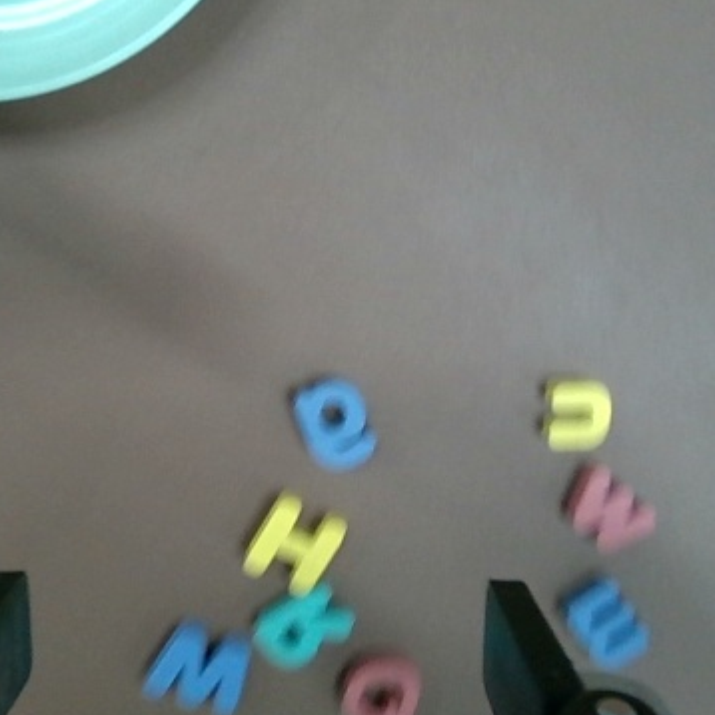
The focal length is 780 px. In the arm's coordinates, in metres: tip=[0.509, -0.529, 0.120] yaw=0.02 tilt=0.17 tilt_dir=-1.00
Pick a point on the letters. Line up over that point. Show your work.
Letters: at (314, 552)
Where the gripper would land: (247, 410)
Error right in the image ≈ 0.023 m
Error up in the image ≈ -0.056 m
Image right, in the arm's axes = (cos(yaw), sin(yaw)) = (cos(0.02), sin(0.02)) = (1.000, 0.020)
Image up, in the arm's axes = (-sin(yaw), cos(yaw)) = (-0.020, 1.000)
Move = error right · image right + error up · image up = 0.023 · (1.000, 0.020) + (-0.056) · (-0.020, 1.000) = (0.024, -0.056) m
Target = tip + move = (0.509, -0.529) + (0.024, -0.056) = (0.533, -0.585) m
Length of the move = √(0.024² + (-0.056)²) = 0.061 m
Lined up before the move (within 0.02 m)? 0.061 ≥ 0.02, so no
